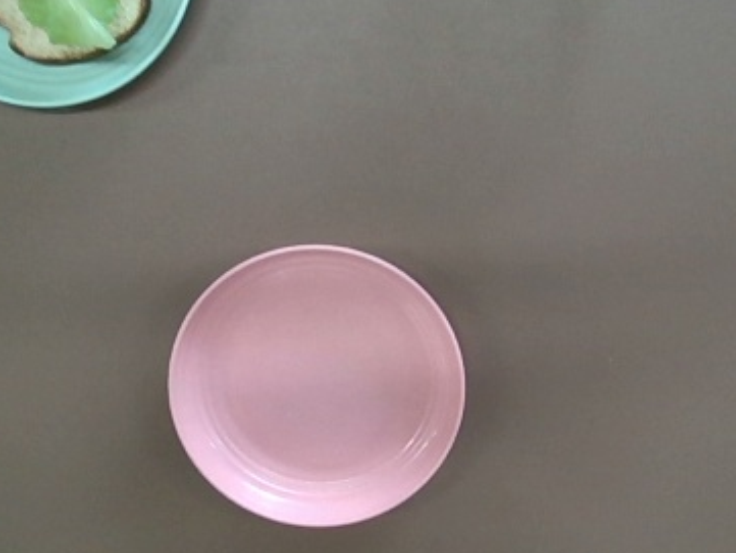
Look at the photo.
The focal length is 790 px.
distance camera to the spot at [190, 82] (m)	0.517
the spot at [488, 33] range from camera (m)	0.507
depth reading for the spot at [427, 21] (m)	0.506
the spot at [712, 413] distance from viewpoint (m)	0.553
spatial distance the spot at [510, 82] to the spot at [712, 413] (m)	0.273
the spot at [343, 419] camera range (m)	0.558
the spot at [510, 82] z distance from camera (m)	0.513
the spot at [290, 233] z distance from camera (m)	0.535
